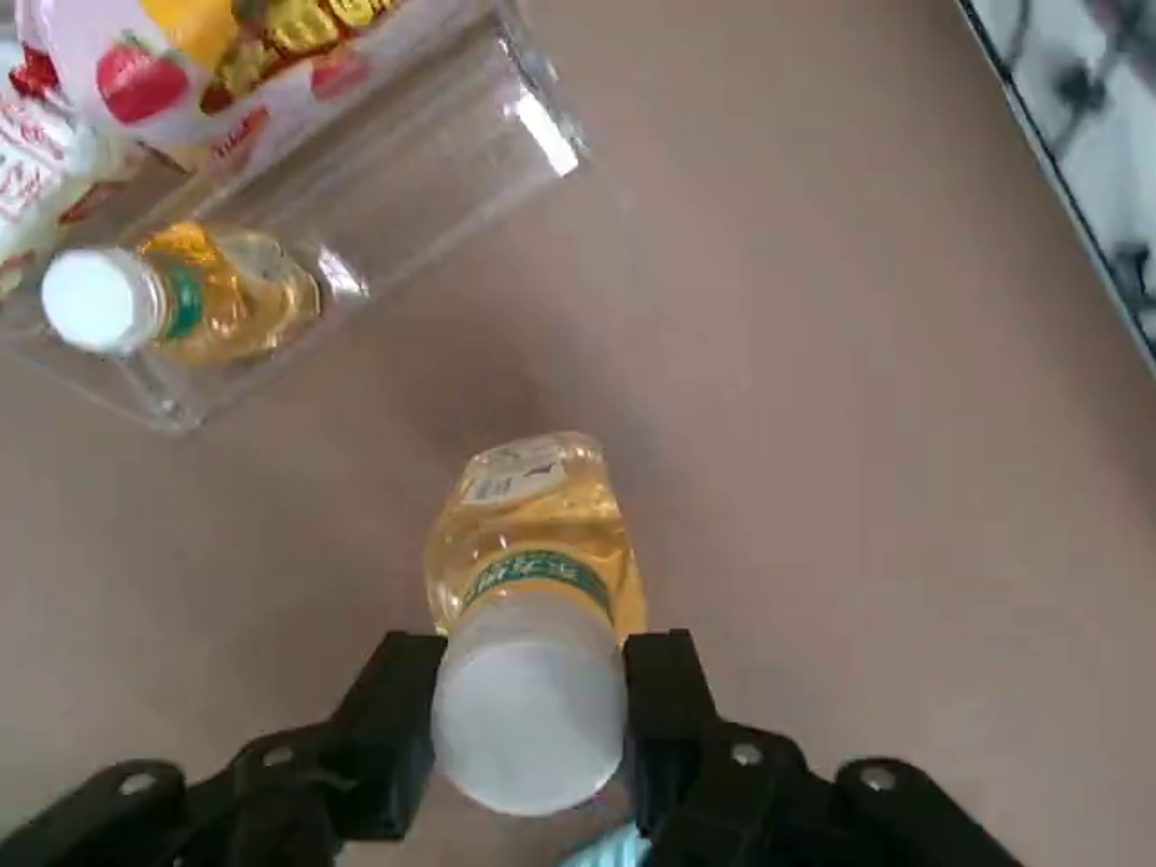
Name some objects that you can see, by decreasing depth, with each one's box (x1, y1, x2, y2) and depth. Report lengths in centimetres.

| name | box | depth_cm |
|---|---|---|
| clear plastic tray | [0, 5, 585, 432] | 41.7 |
| colorful candy bag | [16, 0, 493, 172] | 28.4 |

